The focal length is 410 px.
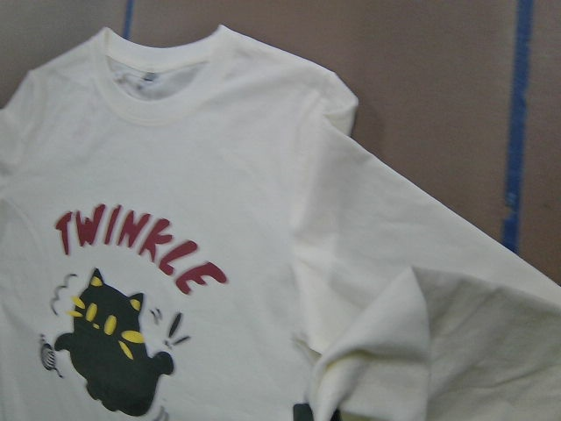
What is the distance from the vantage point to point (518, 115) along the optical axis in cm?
29.0

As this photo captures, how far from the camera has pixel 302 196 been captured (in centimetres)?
34.4

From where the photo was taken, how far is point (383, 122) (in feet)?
1.083

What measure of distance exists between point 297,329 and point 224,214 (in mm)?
124

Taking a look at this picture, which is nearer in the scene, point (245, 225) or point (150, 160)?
point (245, 225)

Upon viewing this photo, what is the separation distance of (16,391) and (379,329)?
1.527 feet

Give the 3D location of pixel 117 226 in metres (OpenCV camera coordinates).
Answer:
(-0.176, 0.019, 0.433)

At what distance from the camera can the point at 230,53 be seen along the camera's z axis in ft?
1.311

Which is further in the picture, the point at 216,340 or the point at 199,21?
the point at 199,21

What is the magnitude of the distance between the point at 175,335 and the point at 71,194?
216 mm

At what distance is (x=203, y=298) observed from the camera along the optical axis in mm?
375

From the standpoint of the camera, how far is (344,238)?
13.09 inches

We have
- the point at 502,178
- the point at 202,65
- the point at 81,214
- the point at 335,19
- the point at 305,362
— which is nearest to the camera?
the point at 502,178

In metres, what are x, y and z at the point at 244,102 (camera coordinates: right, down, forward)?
(-0.036, -0.102, 0.387)

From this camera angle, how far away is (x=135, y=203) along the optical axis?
42.7 centimetres

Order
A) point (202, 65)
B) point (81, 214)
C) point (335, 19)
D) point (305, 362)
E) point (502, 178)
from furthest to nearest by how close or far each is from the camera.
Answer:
1. point (81, 214)
2. point (202, 65)
3. point (335, 19)
4. point (305, 362)
5. point (502, 178)

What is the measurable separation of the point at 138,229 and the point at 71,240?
0.101 meters

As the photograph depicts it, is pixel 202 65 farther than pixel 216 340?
Yes

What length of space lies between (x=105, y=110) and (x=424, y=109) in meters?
0.349

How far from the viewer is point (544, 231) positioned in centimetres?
27.6

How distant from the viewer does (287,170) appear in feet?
1.167

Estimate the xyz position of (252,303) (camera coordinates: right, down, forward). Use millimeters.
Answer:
(-26, 82, 353)

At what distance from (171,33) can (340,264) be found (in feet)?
1.008
